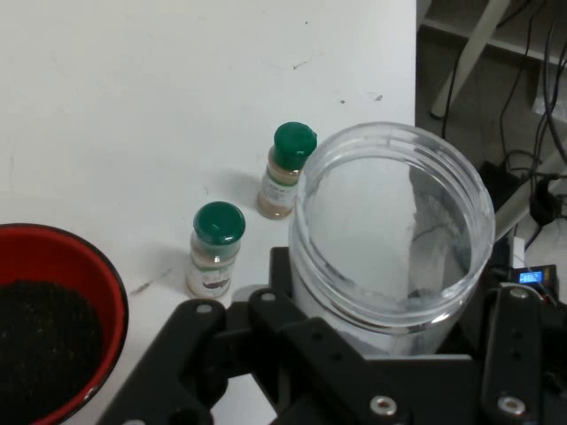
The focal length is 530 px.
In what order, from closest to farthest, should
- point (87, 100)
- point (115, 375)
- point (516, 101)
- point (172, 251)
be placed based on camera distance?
point (115, 375)
point (172, 251)
point (87, 100)
point (516, 101)

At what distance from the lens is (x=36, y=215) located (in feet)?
1.544

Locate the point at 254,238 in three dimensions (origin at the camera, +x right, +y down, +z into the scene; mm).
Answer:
(-27, 25, 499)

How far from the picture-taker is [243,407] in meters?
0.418

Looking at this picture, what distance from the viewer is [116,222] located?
48.1 cm

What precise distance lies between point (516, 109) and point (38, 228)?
1.400 meters

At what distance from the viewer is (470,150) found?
137.6 cm

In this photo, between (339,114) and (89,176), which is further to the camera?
(339,114)

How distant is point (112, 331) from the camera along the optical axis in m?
0.377

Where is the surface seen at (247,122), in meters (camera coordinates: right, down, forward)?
(-0.039, -0.096, 0.573)

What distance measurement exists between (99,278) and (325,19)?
45.7cm

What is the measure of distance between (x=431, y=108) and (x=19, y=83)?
3.627 feet

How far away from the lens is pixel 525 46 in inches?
50.10

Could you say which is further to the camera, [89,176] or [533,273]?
[533,273]

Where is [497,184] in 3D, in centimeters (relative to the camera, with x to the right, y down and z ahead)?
(50.8, -6.5, 128.5)

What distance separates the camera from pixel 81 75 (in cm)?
56.3

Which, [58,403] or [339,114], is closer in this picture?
[58,403]

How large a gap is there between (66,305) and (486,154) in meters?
1.205

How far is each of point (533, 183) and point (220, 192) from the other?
1.556 feet

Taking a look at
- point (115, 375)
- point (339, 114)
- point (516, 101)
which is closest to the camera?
point (115, 375)

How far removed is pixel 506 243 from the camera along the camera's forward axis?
1.186 m

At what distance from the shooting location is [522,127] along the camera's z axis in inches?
57.38

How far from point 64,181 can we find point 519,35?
3.787 ft
